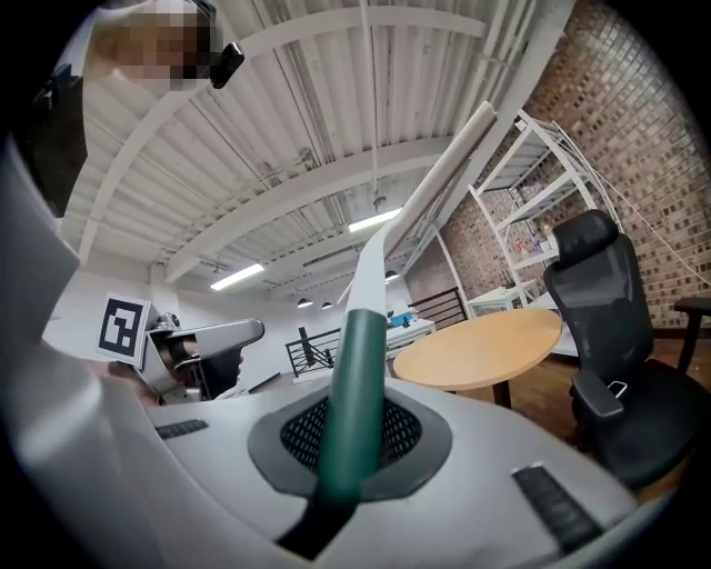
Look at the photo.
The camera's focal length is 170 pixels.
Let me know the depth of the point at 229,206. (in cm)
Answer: About 185.6 cm from the camera.
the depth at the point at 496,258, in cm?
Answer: Approximately 226.9 cm.
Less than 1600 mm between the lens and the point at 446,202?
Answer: no
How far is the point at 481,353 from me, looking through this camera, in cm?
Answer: Around 62.6 cm.
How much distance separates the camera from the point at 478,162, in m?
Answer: About 1.815 m.
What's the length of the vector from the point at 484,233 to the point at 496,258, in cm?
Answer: Approximately 44.6 cm.
